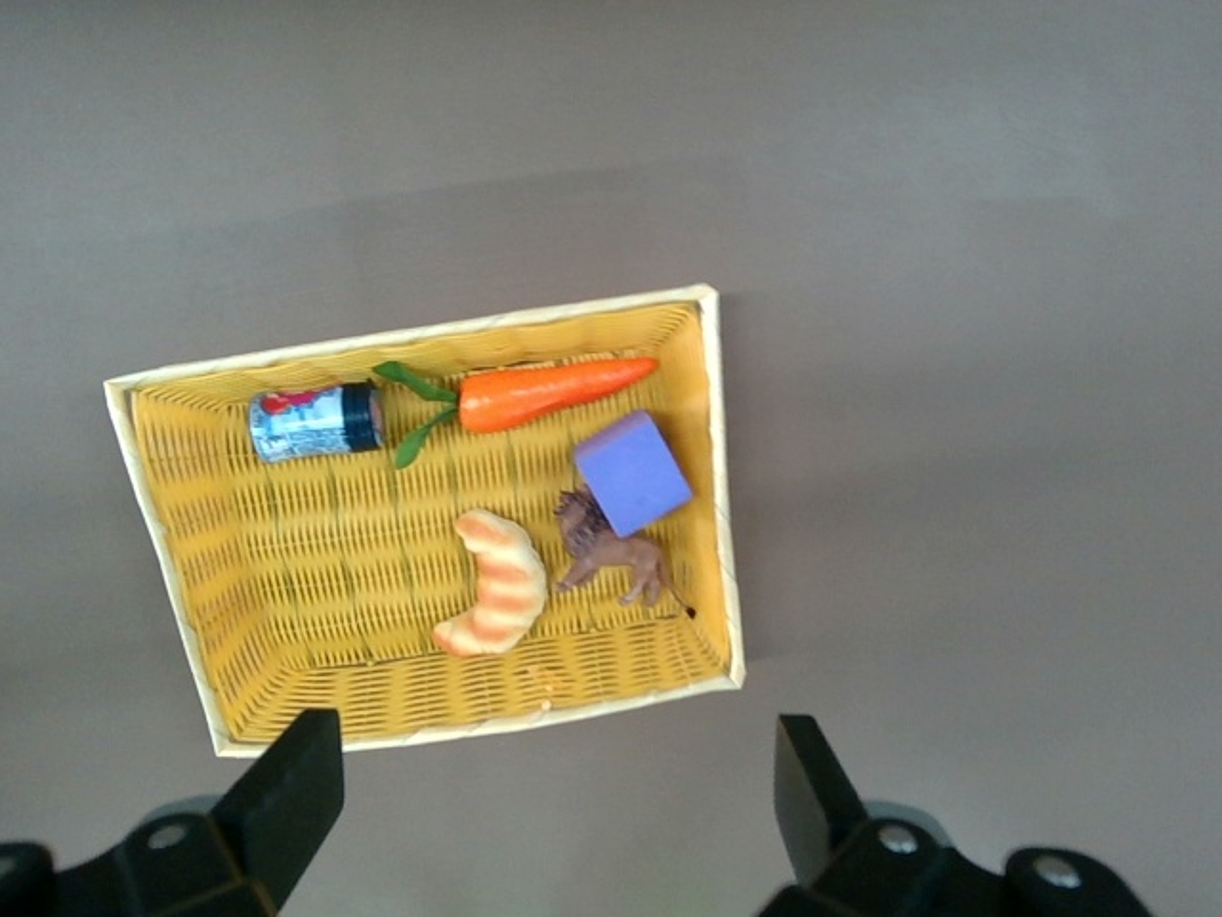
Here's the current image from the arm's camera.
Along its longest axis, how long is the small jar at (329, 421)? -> ~8.4 centimetres
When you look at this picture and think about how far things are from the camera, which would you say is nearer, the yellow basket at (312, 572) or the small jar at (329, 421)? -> the small jar
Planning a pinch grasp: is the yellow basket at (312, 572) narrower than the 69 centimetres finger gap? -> yes
